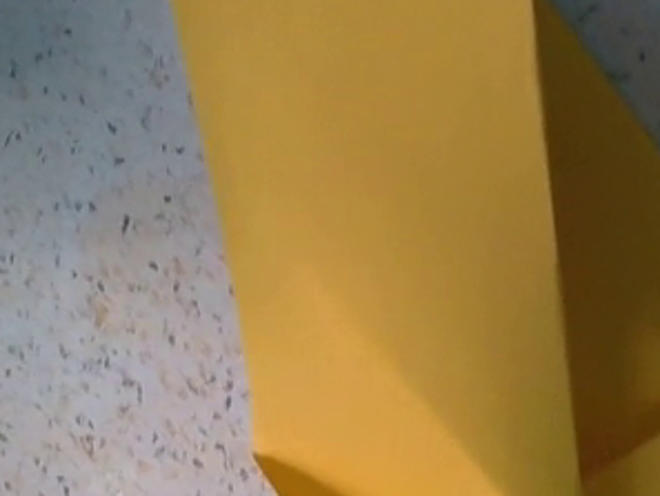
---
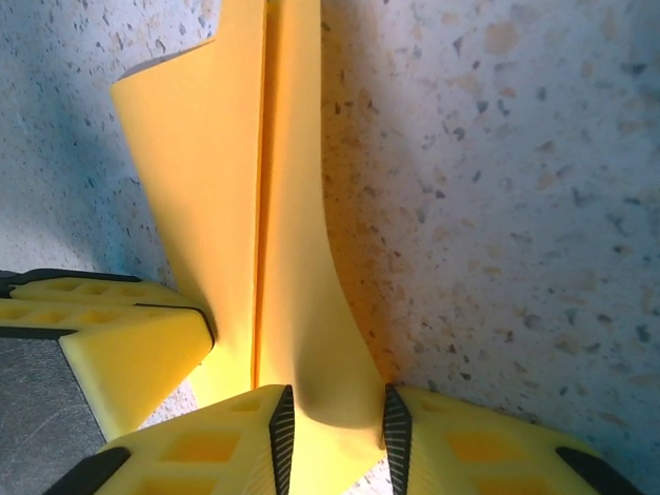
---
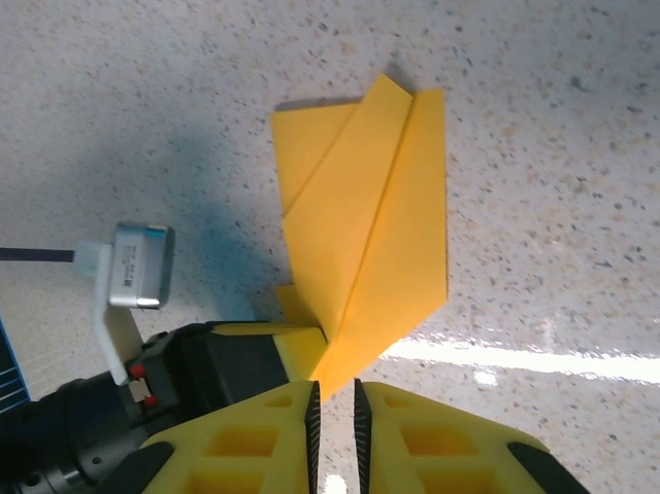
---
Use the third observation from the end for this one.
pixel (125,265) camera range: 20.4 cm
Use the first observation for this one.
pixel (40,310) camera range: 22.4 cm
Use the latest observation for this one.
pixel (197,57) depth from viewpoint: 23.7 cm
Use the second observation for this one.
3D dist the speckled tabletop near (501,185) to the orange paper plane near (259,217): 5.6 cm
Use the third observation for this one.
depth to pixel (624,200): 14.5 cm
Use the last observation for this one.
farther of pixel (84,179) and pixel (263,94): pixel (84,179)
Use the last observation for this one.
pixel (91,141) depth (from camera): 32.2 cm
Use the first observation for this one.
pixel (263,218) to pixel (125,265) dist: 5.9 cm
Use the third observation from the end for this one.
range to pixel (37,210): 22.1 cm
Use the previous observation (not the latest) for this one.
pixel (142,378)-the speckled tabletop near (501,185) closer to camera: the speckled tabletop near (501,185)
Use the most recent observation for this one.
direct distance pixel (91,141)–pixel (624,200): 35.5 cm
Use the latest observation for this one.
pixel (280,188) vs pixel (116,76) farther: pixel (116,76)
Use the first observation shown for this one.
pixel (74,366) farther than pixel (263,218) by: 6.0 cm
